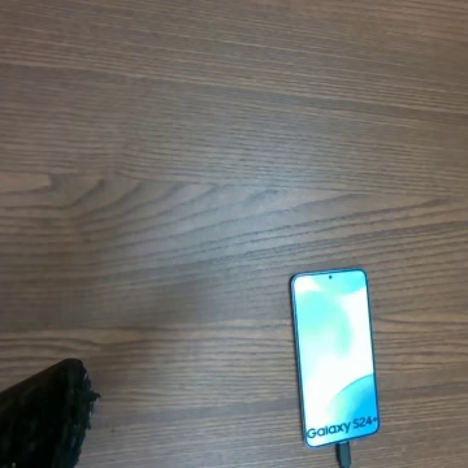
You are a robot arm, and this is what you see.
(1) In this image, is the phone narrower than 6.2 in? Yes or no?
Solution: yes
